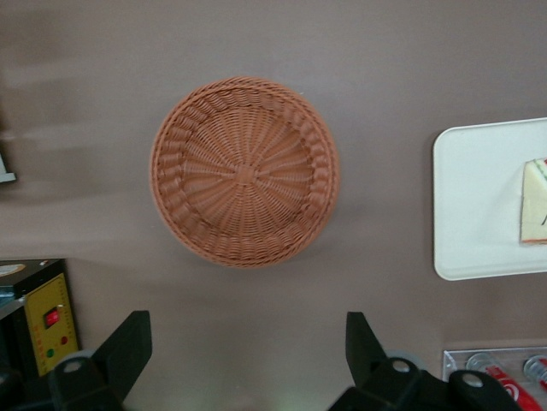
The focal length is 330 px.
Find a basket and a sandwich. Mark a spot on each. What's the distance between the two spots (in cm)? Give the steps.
Basket: pixel (196, 138), depth ≈ 53.9 cm
Sandwich: pixel (533, 201), depth ≈ 56.0 cm
Offset in the image plane ≈ 57.7 cm
Depth offset = 56.0 - 53.9 = 2.1 cm
Distance = √(offset in the image plane² + depth offset²) = √(57.7² + 2.1²) = 57.7 cm
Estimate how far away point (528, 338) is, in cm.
61.6
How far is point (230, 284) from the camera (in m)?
0.608
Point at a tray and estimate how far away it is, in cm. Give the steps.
Pixel: (479, 205)
Opposite edges: (489, 124), (489, 276)
Size in the image = 276 - 124 = 152 px
True size ≈ 26.6 cm
Depth = focal length · true size / size in the image = 330 · 26.6 / 152 = 57.8 cm
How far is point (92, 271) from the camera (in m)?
0.609
